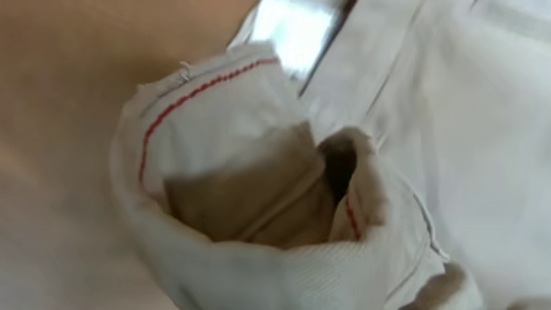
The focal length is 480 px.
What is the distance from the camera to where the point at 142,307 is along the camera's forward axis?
0.919ft

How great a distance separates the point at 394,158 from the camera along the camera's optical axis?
29.7 cm

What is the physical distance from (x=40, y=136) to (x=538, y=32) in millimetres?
313

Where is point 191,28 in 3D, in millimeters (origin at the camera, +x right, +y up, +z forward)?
(-46, 71, 275)

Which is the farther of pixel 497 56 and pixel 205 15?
pixel 497 56

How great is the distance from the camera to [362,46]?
0.950ft

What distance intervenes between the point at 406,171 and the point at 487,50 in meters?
0.096

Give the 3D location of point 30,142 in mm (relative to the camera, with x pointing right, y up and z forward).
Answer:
(-130, 6, 266)

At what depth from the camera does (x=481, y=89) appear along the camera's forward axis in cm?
30.3

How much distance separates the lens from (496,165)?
30.8 centimetres

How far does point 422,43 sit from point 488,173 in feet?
0.320

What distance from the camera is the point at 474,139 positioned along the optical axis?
0.304 metres

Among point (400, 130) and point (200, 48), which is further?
point (400, 130)

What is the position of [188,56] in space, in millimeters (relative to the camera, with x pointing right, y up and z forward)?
(-48, 55, 275)

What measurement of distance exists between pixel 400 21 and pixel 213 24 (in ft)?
0.373

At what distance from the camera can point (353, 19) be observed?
0.288 metres

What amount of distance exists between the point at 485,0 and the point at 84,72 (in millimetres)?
247

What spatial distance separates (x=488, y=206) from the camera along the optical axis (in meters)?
0.309

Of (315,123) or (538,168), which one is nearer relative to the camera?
(315,123)

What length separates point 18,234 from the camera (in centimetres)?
26.8
